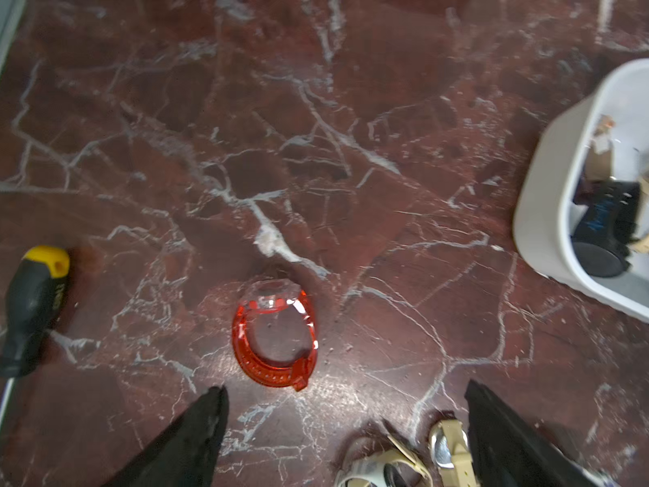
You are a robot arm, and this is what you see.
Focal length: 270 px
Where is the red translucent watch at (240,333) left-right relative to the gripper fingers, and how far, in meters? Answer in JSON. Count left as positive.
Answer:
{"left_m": 0.080}
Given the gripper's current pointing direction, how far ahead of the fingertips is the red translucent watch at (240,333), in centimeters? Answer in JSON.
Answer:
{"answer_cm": 9.3}
